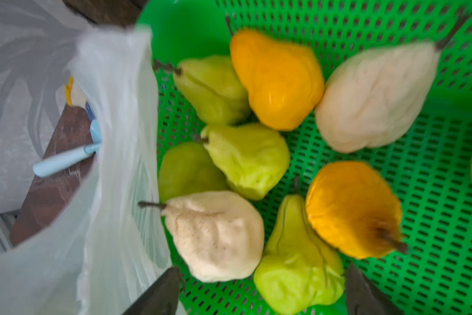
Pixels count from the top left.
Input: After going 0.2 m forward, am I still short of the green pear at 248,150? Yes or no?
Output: No.
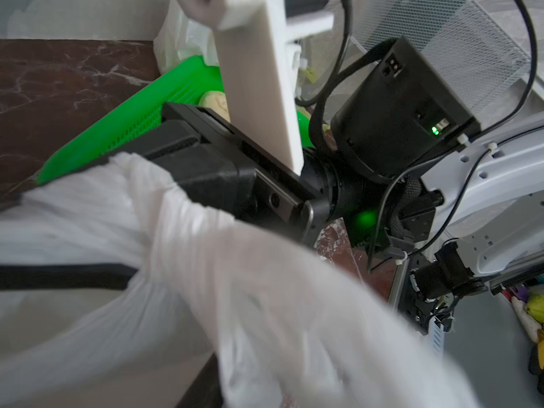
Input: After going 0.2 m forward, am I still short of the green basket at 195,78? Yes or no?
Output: Yes.
